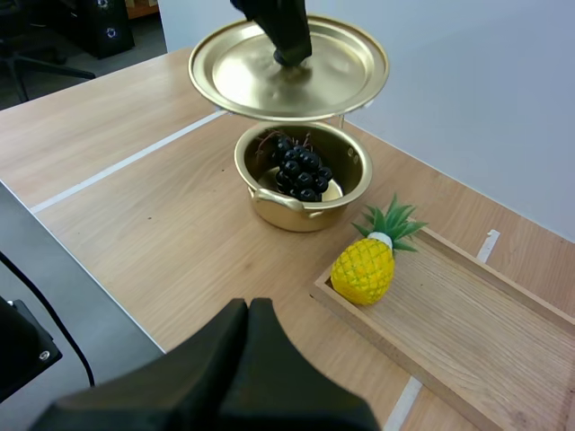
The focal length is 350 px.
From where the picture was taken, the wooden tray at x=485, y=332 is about 36.1 centimetres away.
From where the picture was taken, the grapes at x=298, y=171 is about 42.3 centimetres away.
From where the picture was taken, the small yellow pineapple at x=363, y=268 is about 32.9 centimetres away.
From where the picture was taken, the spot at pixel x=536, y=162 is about 44.5 centimetres away.
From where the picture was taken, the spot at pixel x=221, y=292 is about 36.9 centimetres away.
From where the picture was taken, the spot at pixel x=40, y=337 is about 32.3 centimetres away.
